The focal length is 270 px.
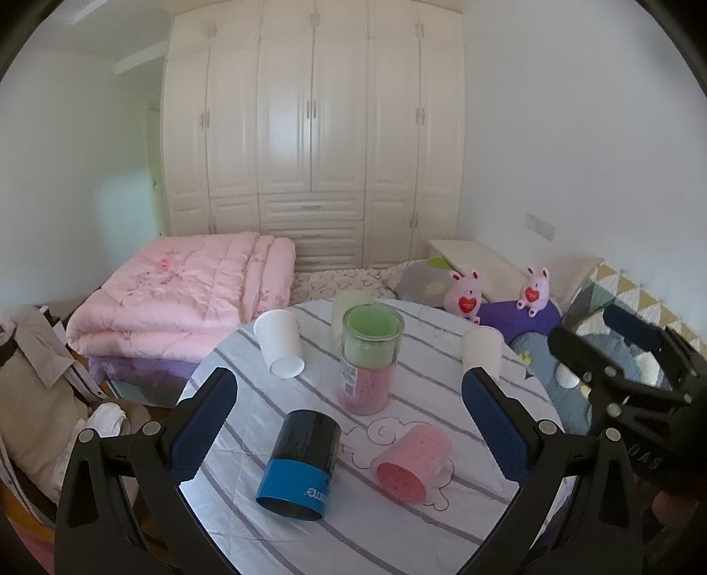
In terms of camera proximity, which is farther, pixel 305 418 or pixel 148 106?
pixel 148 106

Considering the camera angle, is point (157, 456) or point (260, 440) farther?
point (260, 440)

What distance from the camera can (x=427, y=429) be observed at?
24.7 centimetres

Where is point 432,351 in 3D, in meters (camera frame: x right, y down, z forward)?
(0.141, 0.099, 0.430)

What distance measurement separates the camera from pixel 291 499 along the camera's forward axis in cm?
17.0

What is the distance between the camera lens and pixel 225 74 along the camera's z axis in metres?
1.35

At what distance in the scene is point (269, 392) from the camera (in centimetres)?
34.7

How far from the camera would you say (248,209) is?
1869 millimetres

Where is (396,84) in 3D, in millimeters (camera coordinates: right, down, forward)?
(352, -1500, 1541)

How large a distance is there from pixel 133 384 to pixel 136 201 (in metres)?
2.50

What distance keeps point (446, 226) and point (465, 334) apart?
1912mm

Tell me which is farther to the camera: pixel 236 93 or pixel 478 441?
pixel 236 93

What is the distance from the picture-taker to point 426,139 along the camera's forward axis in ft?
5.76

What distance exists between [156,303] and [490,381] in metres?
1.00

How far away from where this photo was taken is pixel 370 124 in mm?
1682

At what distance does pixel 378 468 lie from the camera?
0.23 m

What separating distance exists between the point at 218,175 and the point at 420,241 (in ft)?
5.47

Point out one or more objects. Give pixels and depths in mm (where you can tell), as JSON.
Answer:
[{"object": "white paper cup", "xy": [281, 340], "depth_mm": 364}, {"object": "pink quilt", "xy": [185, 300], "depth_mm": 830}, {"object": "round striped table", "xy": [442, 522]}, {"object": "pink cup", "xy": [412, 456], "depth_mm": 213}, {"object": "upright clear jar", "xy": [370, 358]}, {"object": "black-and-blue cup", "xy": [300, 464], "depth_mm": 201}]
